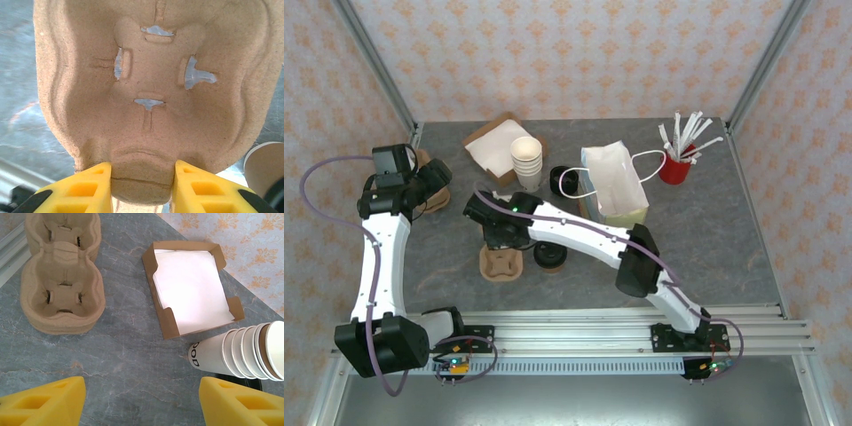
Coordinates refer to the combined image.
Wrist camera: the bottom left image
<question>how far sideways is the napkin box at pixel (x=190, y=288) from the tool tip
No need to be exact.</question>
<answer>right: 5 in</answer>
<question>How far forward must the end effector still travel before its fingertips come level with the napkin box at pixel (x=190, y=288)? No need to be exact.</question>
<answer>13 in</answer>
